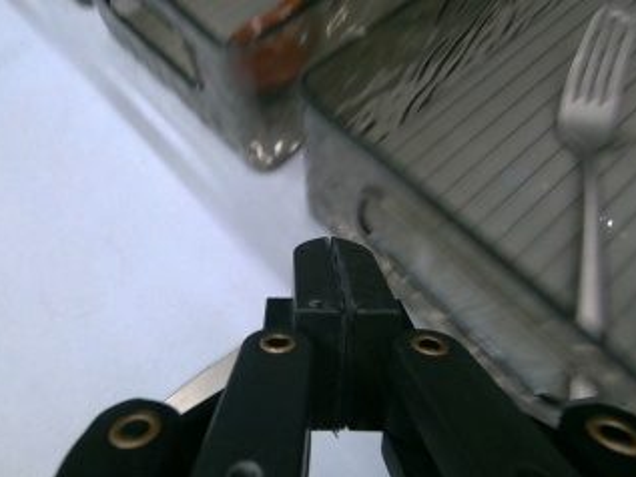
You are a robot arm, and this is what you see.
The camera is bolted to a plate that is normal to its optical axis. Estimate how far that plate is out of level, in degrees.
Approx. 24 degrees
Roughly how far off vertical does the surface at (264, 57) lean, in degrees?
Approx. 2 degrees
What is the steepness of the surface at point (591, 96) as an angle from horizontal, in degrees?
Approx. 1 degree
